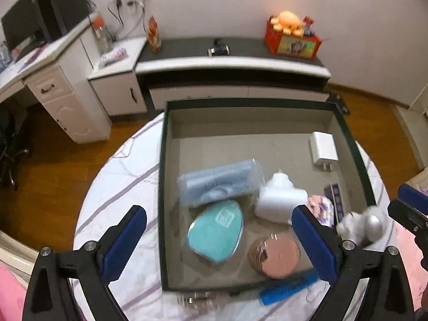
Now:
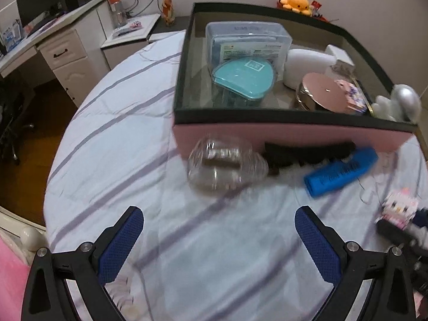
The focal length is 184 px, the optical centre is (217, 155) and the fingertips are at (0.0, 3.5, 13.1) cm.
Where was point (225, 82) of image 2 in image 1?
[198, 250]
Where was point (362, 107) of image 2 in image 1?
[328, 225]
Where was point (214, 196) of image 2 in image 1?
[196, 309]
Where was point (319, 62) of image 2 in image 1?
[287, 206]
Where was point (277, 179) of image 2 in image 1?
[238, 297]
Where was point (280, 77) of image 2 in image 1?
[251, 204]
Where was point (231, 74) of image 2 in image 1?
[203, 237]
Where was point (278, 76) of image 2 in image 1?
[250, 205]
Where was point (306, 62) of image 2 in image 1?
[274, 206]
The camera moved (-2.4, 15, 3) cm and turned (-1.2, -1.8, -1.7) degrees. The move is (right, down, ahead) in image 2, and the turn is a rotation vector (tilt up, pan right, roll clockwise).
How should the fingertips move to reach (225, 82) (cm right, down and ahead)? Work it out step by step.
Same point in image 1: (198, 250)
Lens distortion: too large to triangulate
Depth by eye: about 14.4 cm
Right of the camera: about 0.7 cm
Down from the camera: about -6.0 cm
Offset = (right, down, depth) - fingertips = (0.7, -6.0, 14.4) - (0.0, 3.5, 13.1) = (0.7, -9.5, 1.3) cm
Between the fingers? no
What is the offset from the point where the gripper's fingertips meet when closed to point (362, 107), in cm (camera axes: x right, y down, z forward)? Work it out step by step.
Same point in image 1: (328, 225)
Lens distortion: too large to triangulate
Depth by eye: about 16.0 cm
Right of the camera: about 16.9 cm
Down from the camera: about -5.6 cm
Offset = (right, down, depth) - fingertips = (16.9, -5.6, 16.0) - (0.0, 3.5, 13.1) = (16.9, -9.1, 2.9) cm
Between the fingers? no
